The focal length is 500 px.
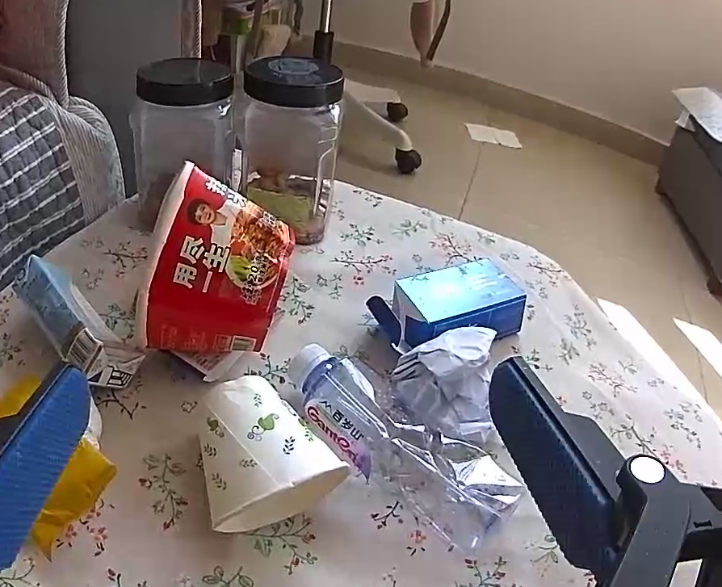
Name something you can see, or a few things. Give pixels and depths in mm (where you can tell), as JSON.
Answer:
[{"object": "small blue carton", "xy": [60, 312], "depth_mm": 292}, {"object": "tipped white paper cup", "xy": [264, 450], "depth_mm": 260}, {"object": "crumpled white paper", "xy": [446, 369], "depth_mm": 313}, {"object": "crushed clear water bottle", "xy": [404, 450]}, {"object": "blue box", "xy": [461, 301], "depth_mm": 392}, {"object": "yellow wrapper", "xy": [69, 483]}]

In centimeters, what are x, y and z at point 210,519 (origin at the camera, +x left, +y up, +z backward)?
(8.5, -13.8, -26.8)

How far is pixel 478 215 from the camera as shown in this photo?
1.071m

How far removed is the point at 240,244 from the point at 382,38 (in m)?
1.645

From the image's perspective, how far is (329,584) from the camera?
252mm

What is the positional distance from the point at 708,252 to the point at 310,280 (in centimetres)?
111.8

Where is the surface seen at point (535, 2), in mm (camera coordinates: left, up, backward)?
(-625, 944, -1403)

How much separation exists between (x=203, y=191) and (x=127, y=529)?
214mm

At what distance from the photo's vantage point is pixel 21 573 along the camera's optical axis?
0.671 feet

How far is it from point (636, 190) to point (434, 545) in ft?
4.603

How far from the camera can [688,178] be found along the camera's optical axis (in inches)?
46.10

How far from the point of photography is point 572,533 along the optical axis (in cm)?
7.8

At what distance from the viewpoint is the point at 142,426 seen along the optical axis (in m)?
0.303

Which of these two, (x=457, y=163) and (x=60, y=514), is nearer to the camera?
(x=60, y=514)

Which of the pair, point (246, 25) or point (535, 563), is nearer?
point (535, 563)

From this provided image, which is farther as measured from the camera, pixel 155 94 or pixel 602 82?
pixel 602 82

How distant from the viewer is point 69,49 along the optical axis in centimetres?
36.2

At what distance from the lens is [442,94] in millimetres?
1641
